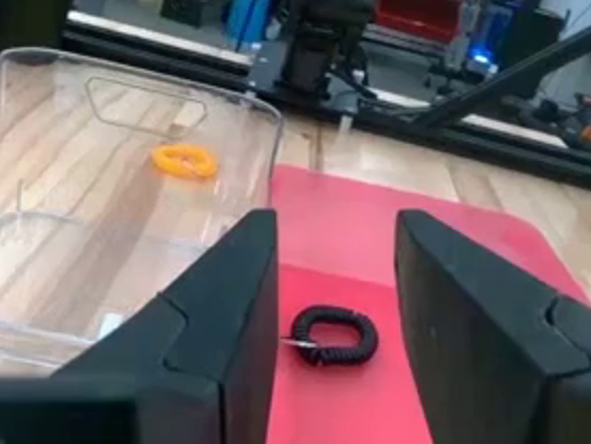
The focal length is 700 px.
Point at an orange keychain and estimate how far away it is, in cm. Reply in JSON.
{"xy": [189, 161], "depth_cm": 57.6}
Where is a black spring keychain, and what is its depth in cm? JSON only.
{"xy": [322, 314], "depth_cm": 41.9}
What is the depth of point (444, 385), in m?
0.083
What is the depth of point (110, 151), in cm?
56.7
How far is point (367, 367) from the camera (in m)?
0.391
